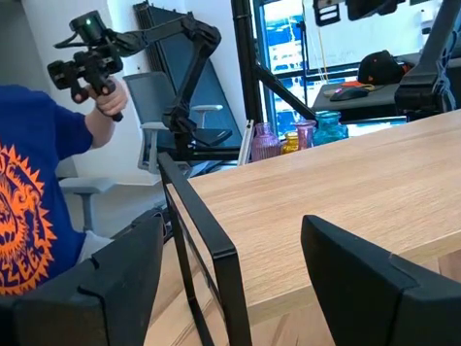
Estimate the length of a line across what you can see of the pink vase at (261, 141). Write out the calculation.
Physical size ≈ 5.3 cm
Edge pixels: (252, 141), (279, 141)
Size in pixels = 279 − 252 = 27 px
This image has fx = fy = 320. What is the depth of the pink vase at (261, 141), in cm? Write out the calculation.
Depth = focal length × physical size / size in pixels = 320 × 5.3 / 27 = 62.8 cm
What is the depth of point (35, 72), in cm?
327.0
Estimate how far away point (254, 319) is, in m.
0.147
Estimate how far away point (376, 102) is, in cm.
105.0
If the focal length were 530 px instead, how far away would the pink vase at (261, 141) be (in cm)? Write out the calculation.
Depth = focal length × physical size / size in pixels = 530 × 5.3 / 27 = 104.0 cm
